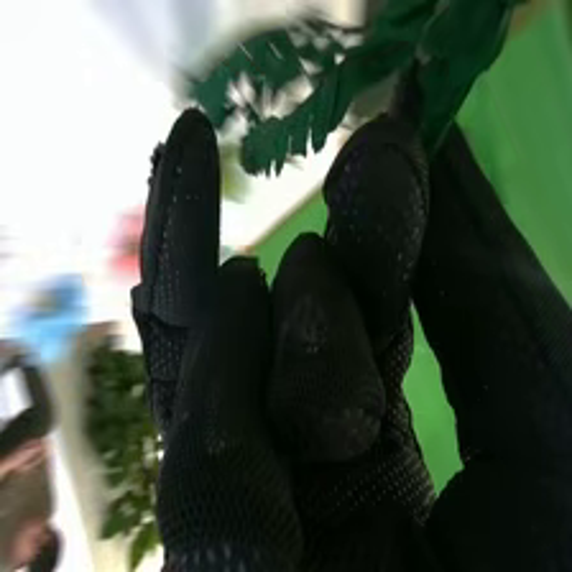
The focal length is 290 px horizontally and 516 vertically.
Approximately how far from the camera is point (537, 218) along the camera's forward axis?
112.4 centimetres

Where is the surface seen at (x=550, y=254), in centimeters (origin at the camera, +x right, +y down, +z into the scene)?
(102.7, -6.6, 112.2)

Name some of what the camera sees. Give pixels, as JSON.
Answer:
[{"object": "leafy green sprig", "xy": [381, 57]}]

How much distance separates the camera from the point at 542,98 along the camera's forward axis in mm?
1107

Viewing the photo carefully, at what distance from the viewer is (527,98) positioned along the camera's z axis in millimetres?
1115

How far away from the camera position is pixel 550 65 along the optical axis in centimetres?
109.9

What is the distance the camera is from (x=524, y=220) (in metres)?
1.134

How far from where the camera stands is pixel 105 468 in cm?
237.9

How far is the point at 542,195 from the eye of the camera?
3.666 ft

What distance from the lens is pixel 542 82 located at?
110.5 cm
